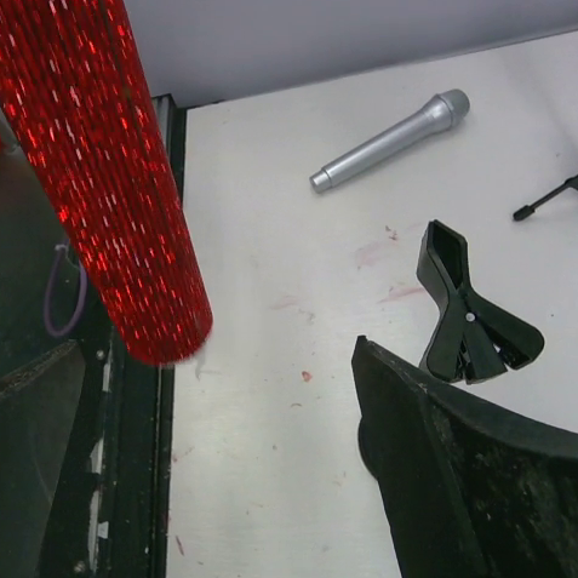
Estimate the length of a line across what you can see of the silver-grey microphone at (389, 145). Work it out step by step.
True size ≈ 23.3 cm
Edges: (317, 192), (467, 96)
Apparent size = √((467 - 317)² + (192 - 96)²) = 178 px
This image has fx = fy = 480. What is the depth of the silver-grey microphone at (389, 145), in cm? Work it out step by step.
Distance from the camera = focal length · true size / apparent size = 480 · 23.3 / 178 = 62.8 cm
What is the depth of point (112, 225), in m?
0.14
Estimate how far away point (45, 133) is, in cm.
12.2
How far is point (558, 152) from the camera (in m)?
0.60
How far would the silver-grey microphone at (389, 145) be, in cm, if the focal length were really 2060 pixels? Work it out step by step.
Distance from the camera = focal length · true size / apparent size = 2060 · 23.3 / 178 = 269.7 cm
